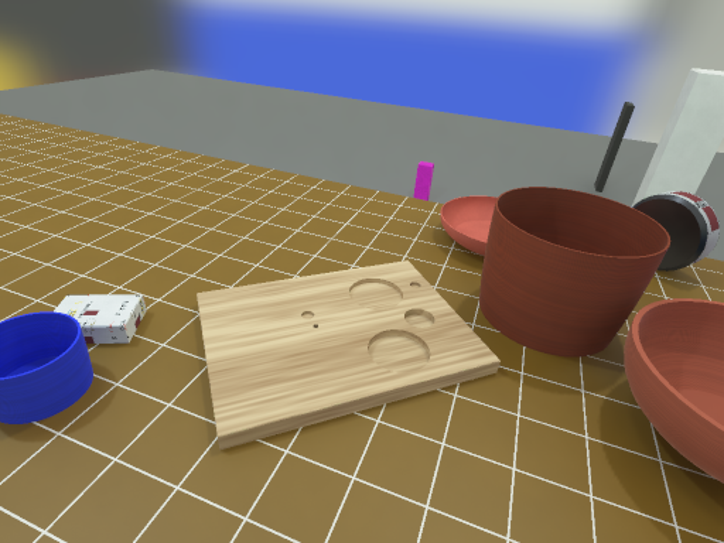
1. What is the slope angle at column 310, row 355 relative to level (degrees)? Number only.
0
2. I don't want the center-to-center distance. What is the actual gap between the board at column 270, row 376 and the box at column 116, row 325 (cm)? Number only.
4.1
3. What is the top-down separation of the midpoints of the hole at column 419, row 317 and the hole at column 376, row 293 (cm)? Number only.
4.9
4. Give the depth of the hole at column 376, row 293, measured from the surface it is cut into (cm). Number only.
0.5
